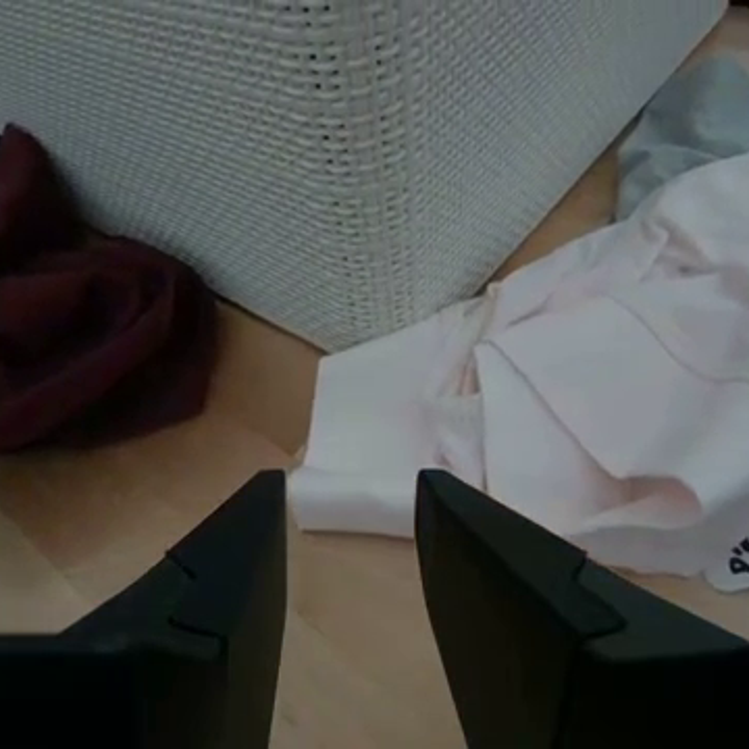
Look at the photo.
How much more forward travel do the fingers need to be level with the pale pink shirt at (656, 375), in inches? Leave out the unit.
4.0
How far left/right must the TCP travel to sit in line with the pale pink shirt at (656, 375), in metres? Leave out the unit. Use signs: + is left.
-0.106
